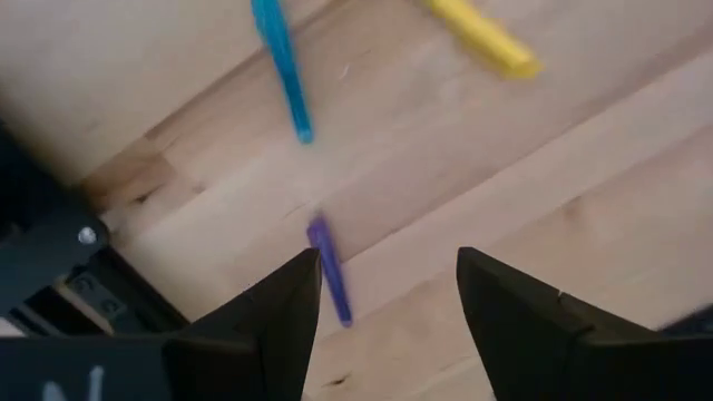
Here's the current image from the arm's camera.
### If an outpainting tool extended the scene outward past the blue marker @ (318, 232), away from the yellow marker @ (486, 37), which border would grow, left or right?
Left

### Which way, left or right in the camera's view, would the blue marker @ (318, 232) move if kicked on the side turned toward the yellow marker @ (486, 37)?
Left

